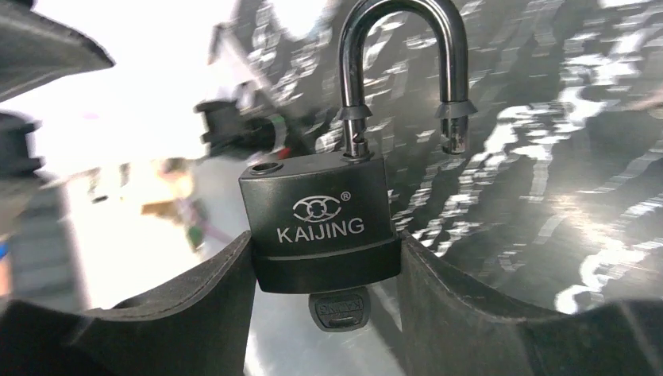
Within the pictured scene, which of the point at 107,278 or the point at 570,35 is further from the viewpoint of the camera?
the point at 107,278

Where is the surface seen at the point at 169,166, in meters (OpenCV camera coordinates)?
(-0.453, -0.060, 0.963)

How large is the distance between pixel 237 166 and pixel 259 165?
629 millimetres

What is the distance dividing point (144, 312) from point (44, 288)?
8.435ft

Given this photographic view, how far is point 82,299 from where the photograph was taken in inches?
79.45

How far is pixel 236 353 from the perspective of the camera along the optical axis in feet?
0.329

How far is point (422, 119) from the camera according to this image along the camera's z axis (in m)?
0.395

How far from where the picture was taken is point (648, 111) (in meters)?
0.253

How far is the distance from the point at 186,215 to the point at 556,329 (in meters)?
1.058

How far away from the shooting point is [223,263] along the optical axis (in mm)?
102

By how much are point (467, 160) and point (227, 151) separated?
0.344m

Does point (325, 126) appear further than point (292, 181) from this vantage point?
Yes

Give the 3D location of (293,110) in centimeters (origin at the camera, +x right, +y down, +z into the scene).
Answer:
(-6.3, -12.8, 57.4)

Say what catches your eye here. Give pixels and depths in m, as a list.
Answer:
- padlock (317, 211): 0.121 m

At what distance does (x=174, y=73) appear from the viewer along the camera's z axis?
0.761m

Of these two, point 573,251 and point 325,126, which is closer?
point 573,251

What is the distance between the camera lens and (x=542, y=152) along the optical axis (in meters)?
0.307

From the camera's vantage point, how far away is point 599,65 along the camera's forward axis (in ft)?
0.889
